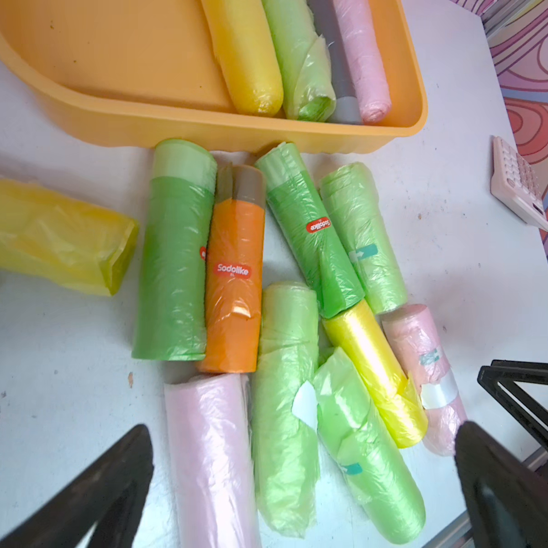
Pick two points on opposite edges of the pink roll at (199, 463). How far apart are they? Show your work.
Actual size ≈ 4.9 cm
Edges: (170, 466), (250, 460)
Size in pixels = √((250 - 170)² + (466 - 460)²) = 80 px
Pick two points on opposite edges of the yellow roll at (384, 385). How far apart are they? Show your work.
Actual size ≈ 12.9 cm
Edges: (343, 312), (417, 442)
Size in pixels = √((417 - 343)² + (442 - 312)²) = 150 px
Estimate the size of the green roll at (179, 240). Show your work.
Actual size ≈ 14.5 cm
Edges: (167, 359), (190, 142)
Size in pixels = √((190 - 167)² + (359 - 142)²) = 218 px
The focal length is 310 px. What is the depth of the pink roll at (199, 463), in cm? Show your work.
Depth = focal length · actual size / size in pixels = 310 · 4.9 / 80 = 19.0 cm
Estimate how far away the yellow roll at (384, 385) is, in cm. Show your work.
Depth = focal length · actual size / size in pixels = 310 · 12.9 / 150 = 26.7 cm
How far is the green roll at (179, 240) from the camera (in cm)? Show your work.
Depth = focal length · actual size / size in pixels = 310 · 14.5 / 218 = 20.6 cm
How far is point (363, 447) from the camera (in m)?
0.24
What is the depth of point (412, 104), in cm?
32.9
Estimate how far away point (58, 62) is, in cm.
22.5
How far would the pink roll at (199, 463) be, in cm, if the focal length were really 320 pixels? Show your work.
Depth = focal length · actual size / size in pixels = 320 · 4.9 / 80 = 19.6 cm
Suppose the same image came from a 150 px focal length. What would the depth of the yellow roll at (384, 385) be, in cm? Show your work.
Depth = focal length · actual size / size in pixels = 150 · 12.9 / 150 = 12.9 cm
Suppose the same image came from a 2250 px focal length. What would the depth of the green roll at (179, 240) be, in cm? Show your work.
Depth = focal length · actual size / size in pixels = 2250 · 14.5 / 218 = 149.7 cm
